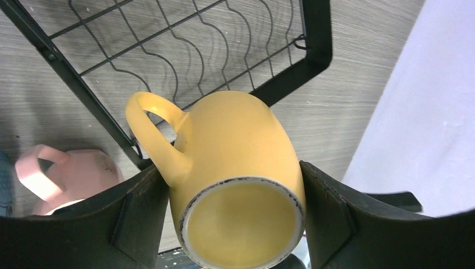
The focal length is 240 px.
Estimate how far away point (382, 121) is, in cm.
58.9
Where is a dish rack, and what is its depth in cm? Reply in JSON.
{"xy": [261, 56], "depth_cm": 35.2}
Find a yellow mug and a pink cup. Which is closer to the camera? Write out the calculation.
Yellow mug: pixel (229, 168), depth ≈ 9.9 cm
Pink cup: pixel (83, 173), depth ≈ 22.6 cm
Compare the depths: 9.9 < 22.6
Answer: yellow mug
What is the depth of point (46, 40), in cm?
17.6
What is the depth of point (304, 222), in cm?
10.9
